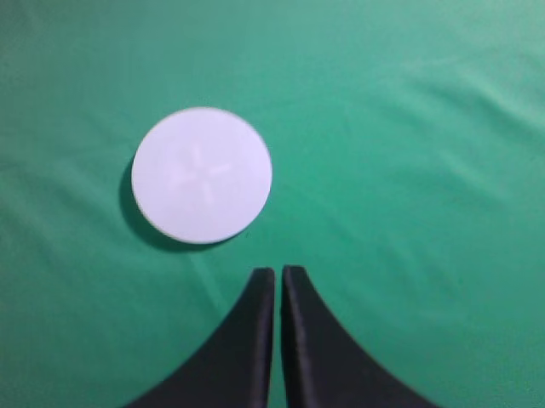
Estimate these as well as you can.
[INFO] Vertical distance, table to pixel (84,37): 0.000 m
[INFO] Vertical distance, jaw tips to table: 0.226 m
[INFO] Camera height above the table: 0.349 m
